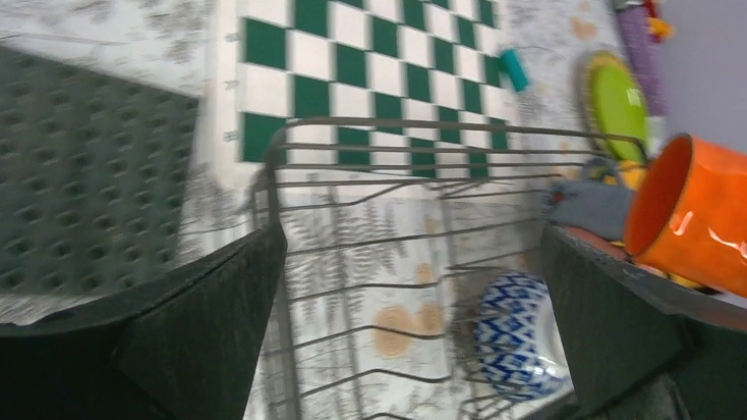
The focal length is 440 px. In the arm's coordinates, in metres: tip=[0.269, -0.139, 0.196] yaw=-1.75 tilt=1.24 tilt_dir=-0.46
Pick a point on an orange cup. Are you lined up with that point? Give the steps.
Orange cup: at (714, 201)
Where the gripper would land if lowered straight down: (236, 266)
Offset right in the image ≈ 0.188 m
Offset up in the image ≈ 0.032 m
Image right, in the arm's axes = (cos(yaw), sin(yaw)) = (cos(-1.75), sin(-1.75)) = (-0.178, -0.984)
Image up, in the arm's axes = (-sin(yaw), cos(yaw)) = (0.984, -0.178)
Move = offset right × image right + offset up × image up = 0.188 × (-0.178, -0.984) + 0.032 × (0.984, -0.178) = (-0.002, -0.191) m
Goal = tip + move = (0.269, -0.139) + (-0.002, -0.191) = (0.267, -0.330) m
Length of the move = √((-0.002)² + (-0.191)²) = 0.191 m
Lined up (within 0.02 m)? 0.191 ≥ 0.02, so no
